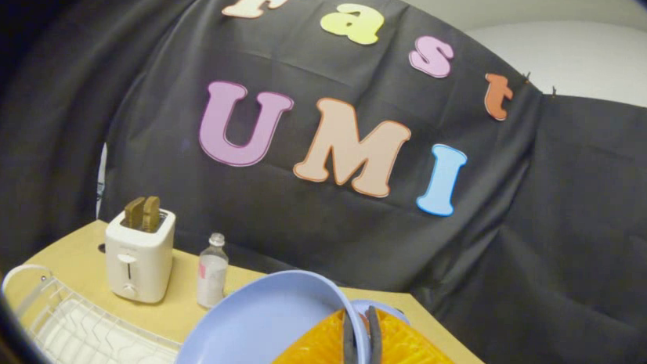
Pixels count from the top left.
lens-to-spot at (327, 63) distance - 86.6 cm.
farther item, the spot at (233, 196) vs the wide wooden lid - Not in view.
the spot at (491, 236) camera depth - 99.2 cm.
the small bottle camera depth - 44.7 cm.
